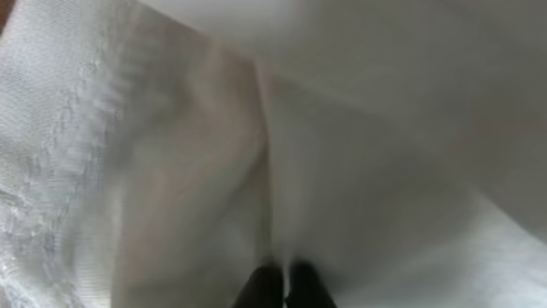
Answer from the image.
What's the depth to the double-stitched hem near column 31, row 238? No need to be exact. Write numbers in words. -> nine centimetres
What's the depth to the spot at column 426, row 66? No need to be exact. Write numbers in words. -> eight centimetres
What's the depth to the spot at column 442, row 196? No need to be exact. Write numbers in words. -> eight centimetres
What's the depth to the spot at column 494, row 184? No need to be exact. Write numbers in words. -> eight centimetres
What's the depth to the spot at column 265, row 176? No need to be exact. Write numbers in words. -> eight centimetres
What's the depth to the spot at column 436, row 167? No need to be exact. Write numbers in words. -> eight centimetres
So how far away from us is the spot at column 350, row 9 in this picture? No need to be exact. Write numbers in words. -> seven centimetres
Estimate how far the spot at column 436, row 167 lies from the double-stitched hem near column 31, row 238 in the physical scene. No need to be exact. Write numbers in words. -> seven centimetres
